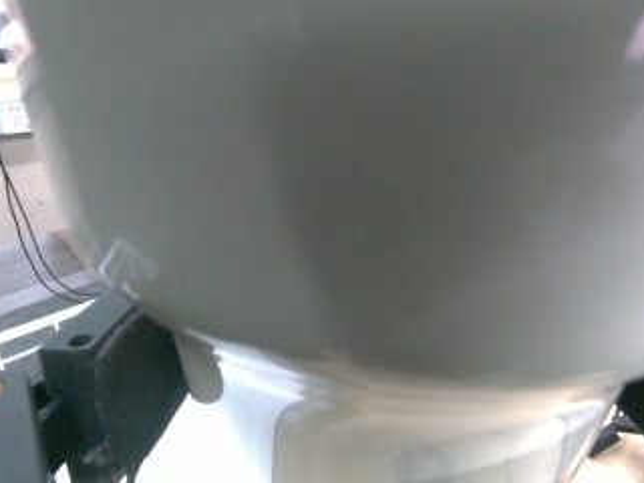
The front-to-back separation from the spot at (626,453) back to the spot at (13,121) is 0.85 meters.
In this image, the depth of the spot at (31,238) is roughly 1.46 meters.
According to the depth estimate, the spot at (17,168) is 1.35 meters from the camera.
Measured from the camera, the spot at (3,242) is 1.41 meters away.
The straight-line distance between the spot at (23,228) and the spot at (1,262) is 0.13 meters.
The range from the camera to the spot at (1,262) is 1.44 meters.
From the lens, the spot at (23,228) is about 1.43 meters away.
